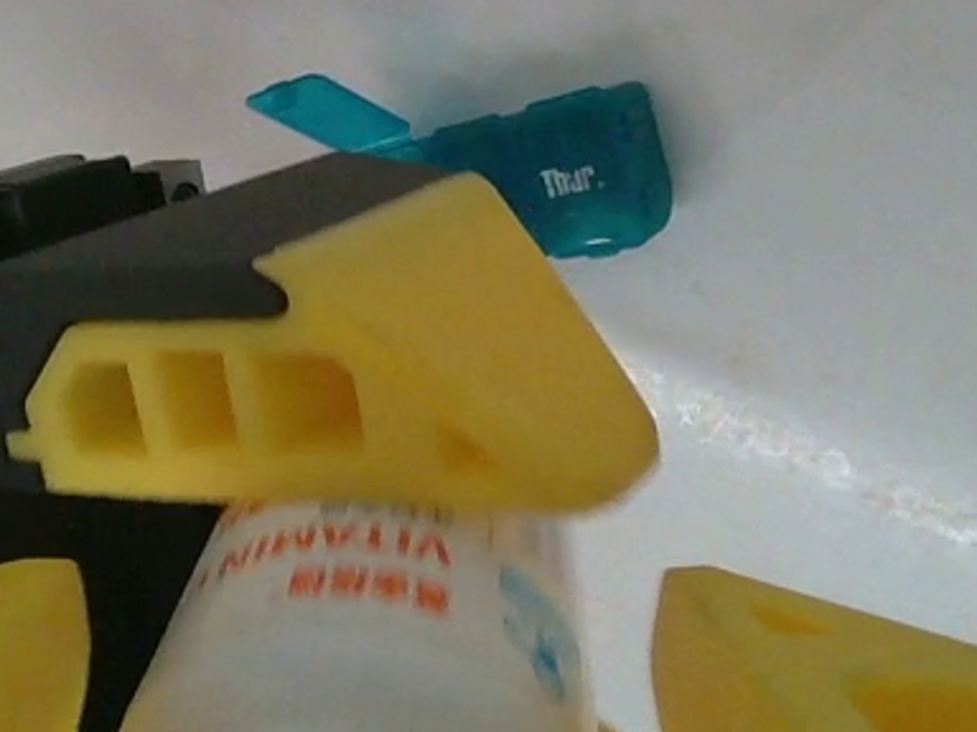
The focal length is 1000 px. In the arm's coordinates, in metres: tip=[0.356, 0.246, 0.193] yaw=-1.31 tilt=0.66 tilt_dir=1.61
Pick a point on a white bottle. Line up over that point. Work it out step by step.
White bottle: pixel (365, 695)
Spot straight below the gripper: (370, 608)
Error right in the picture ≈ 0.009 m
Error up in the picture ≈ 0.005 m (as if seen from straight overhead; perspective puts the point's pixel below the landing spot)
Picture right, in the arm's axes = (cos(yaw), sin(yaw)) = (cos(-1.31), sin(-1.31)) = (0.258, -0.966)
Picture up, in the arm's axes = (-sin(yaw), cos(yaw)) = (0.966, 0.258)
Move = error right × picture right + error up × picture up = 0.009 × (0.258, -0.966) + 0.005 × (0.966, 0.258) = (0.007, -0.007) m
New position = tip + move = (0.356, 0.246) + (0.007, -0.007) = (0.363, 0.239) m
Length of the move = √(0.007² + (-0.007)²) = 0.010 m
Lined up before the move (within 0.02 m)? 0.010 < 0.02, so yes
